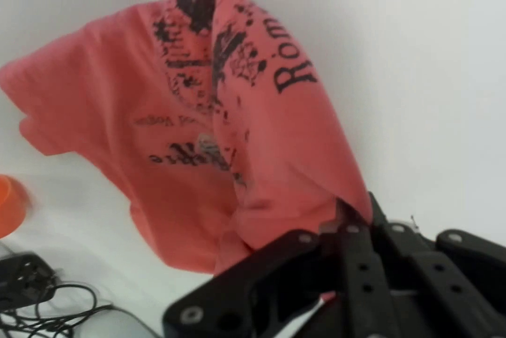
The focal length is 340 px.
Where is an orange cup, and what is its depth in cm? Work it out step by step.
Location: (6, 201)
Endpoints: (7, 176), (7, 235)
Apparent size = 235 - 176 = 59 px
Real size: about 6.1 cm
Depth = focal length * real size / apparent size = 340 * 6.1 / 59 = 35.2 cm
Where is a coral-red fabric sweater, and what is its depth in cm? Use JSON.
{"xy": [174, 92], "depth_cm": 21.7}
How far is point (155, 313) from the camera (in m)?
0.509
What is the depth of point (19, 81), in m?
0.235
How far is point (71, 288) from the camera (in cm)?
46.2
